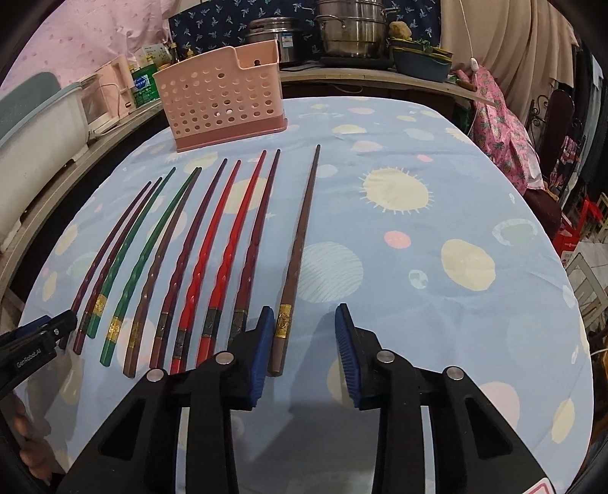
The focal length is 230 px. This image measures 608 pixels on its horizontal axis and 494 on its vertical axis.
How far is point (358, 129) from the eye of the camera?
0.290 meters

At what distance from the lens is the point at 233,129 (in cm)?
29.9

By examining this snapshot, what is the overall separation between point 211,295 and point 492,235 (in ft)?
0.728

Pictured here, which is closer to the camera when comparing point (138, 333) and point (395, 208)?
point (138, 333)

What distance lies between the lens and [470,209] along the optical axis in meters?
0.173

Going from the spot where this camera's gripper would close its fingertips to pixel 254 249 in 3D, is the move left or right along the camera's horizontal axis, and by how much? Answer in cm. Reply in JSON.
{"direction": "left", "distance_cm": 3.7}

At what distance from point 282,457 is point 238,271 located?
0.118 metres

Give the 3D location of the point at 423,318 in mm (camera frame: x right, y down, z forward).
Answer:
(68, 36, 120)

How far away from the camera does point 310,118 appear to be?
33.6cm

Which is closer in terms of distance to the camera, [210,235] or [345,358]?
[345,358]

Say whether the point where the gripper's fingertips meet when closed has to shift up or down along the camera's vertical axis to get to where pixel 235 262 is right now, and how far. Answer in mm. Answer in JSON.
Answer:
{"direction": "up", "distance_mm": 31}

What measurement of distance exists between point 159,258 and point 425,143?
328mm

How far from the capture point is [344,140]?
0.869ft

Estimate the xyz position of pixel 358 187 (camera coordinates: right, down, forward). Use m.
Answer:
(0.047, -0.060, 0.200)

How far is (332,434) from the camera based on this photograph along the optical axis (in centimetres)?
8.8

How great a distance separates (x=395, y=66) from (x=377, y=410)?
3.351 ft

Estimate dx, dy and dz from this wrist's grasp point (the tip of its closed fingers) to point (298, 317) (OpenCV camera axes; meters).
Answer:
(-0.005, -0.002, 0.002)

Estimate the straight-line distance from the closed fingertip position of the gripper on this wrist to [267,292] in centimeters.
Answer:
3.1

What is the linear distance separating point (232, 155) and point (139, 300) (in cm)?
20.6

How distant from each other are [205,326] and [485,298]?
0.585 feet

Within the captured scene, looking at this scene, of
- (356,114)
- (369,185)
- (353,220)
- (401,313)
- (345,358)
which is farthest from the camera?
(356,114)

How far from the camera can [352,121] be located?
1.019 ft

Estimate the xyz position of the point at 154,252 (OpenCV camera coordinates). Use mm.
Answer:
(-133, -3, 177)

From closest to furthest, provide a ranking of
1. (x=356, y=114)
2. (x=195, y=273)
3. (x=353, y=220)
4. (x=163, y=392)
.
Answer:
(x=163, y=392) → (x=195, y=273) → (x=353, y=220) → (x=356, y=114)

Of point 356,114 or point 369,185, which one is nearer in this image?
point 369,185

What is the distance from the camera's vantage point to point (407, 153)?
23.7 centimetres

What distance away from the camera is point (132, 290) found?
0.496 feet
